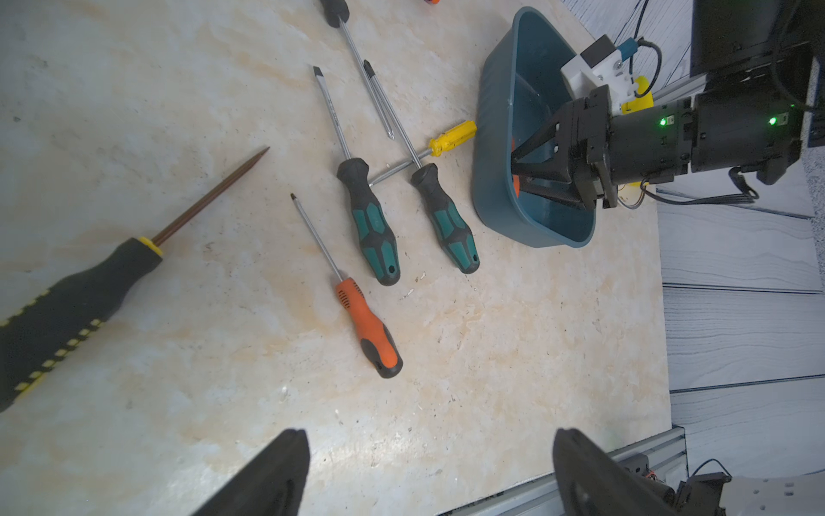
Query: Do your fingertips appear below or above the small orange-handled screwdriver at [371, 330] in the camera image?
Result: below
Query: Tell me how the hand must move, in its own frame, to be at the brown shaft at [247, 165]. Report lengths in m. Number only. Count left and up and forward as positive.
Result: 0.124, 0.059, 0.153
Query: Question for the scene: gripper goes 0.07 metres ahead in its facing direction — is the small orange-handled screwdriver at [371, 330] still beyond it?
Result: yes
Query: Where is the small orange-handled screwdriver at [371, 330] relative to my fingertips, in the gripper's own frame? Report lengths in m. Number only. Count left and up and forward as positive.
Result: 0.040, -0.054, 0.123
